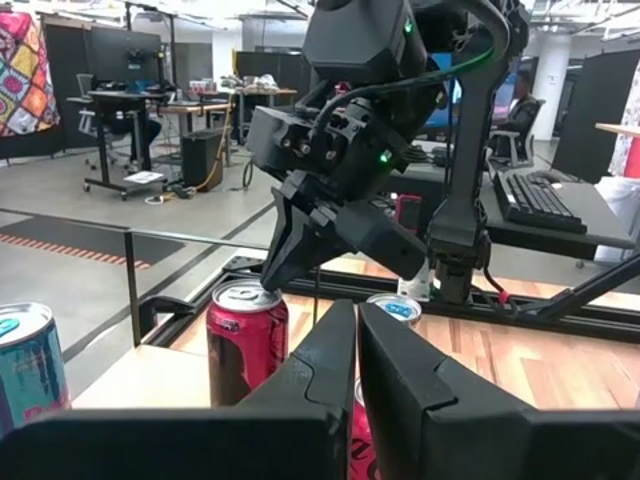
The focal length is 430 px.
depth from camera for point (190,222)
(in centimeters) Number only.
353
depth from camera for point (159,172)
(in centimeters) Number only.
459
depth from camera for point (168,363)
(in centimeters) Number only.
45
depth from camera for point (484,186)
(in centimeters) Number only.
121
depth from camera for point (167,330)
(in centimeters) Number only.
56
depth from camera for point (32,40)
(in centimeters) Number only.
505
